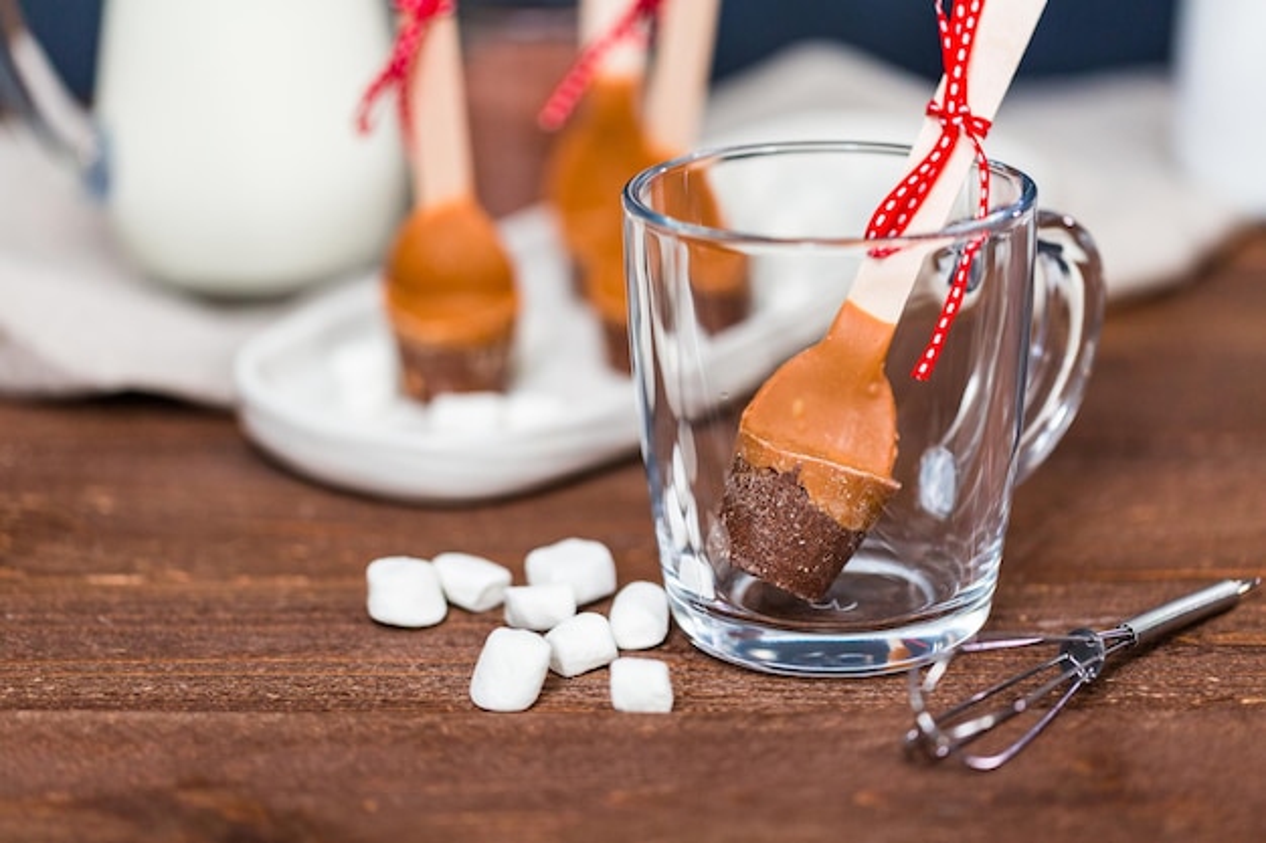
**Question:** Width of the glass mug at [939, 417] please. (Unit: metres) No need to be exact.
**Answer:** 0.08

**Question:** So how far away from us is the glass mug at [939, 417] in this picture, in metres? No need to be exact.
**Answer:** 0.47

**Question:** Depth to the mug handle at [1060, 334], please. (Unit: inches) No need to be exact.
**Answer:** 20

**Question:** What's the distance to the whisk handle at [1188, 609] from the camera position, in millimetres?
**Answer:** 482

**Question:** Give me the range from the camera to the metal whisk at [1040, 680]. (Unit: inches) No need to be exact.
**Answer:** 18

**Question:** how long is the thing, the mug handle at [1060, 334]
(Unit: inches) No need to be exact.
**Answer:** 2

